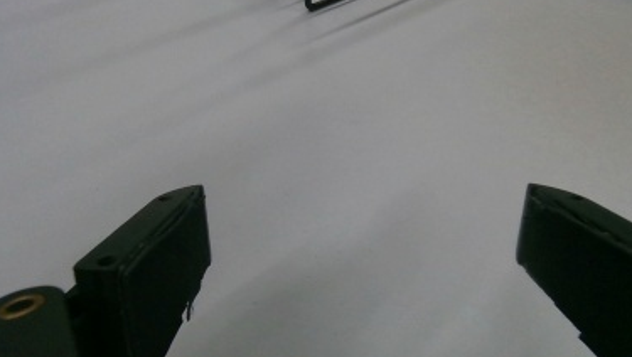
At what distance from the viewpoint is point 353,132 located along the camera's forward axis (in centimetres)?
17.9

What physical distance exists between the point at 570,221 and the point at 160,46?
216mm

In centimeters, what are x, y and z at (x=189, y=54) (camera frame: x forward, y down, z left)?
(20.9, -7.0, 7.2)

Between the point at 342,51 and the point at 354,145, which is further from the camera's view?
the point at 342,51

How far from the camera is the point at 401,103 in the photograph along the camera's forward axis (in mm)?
192

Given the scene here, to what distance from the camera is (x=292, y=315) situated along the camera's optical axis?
12.8cm

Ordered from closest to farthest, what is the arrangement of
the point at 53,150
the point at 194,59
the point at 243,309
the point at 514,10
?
the point at 243,309
the point at 53,150
the point at 194,59
the point at 514,10

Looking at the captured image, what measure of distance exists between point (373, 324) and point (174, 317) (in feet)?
0.246

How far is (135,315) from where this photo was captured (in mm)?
63

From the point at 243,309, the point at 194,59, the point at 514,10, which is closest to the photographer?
the point at 243,309

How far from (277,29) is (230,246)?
0.475ft

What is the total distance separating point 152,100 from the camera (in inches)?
7.37

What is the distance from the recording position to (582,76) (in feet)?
0.686

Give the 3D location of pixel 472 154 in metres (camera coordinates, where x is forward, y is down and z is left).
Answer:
(0.173, -0.012, -0.075)

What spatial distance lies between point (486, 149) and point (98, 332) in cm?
16.9

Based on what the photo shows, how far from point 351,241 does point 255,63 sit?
4.68 inches

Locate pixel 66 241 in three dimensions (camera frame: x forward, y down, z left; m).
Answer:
(0.142, 0.024, 0.096)

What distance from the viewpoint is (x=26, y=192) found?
0.506ft

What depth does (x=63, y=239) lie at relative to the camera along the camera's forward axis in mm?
143

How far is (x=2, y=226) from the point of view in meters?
0.145

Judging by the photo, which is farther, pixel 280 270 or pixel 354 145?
pixel 354 145

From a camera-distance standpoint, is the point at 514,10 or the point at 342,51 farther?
the point at 514,10

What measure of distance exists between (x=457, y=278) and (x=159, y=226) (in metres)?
0.111
